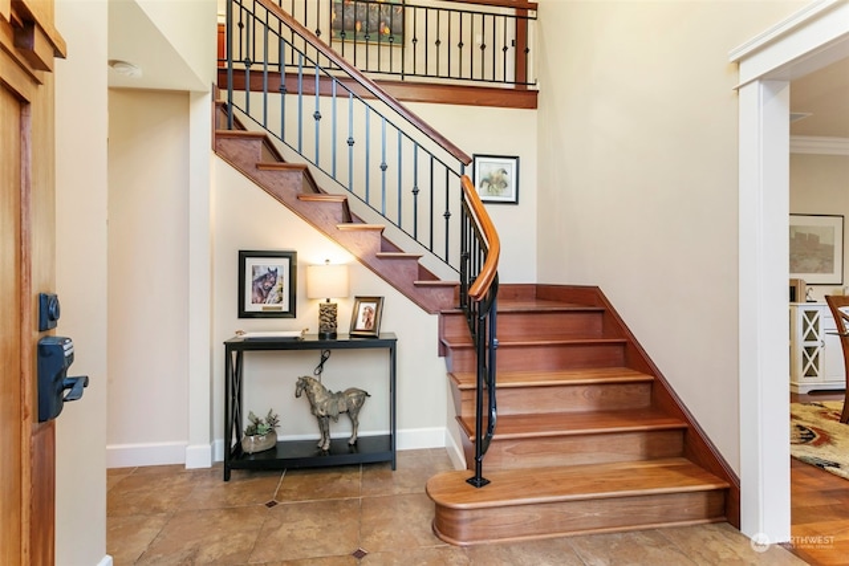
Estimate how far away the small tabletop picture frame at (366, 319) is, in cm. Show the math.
Endpoints: (366, 296), (366, 337)
Real size ≈ 26.9 cm
Size in the image = 337 - 296 = 41 px
Focal length ≈ 420 px
Distance from the camera = focal length · real size / size in the image = 420 · 26.9 / 41 = 275.6 cm
